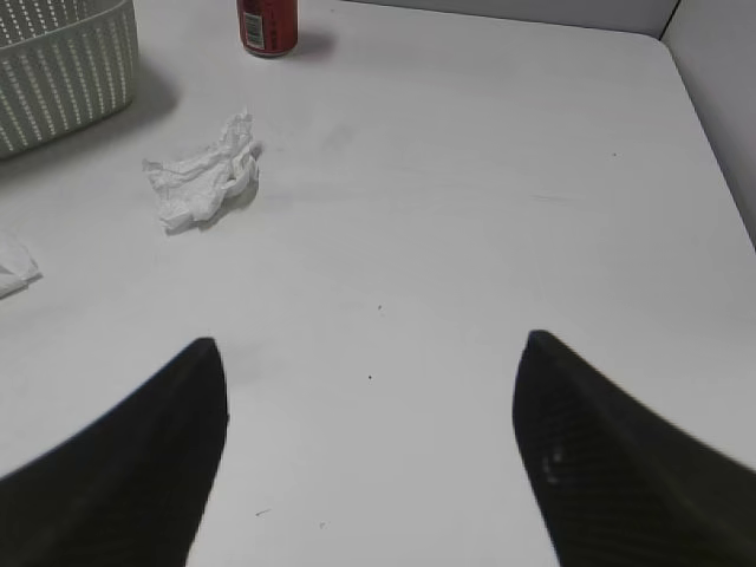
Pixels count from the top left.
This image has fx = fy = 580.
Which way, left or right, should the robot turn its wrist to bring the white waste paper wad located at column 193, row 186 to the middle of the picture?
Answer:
left
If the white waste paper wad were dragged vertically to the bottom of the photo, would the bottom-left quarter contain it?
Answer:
yes
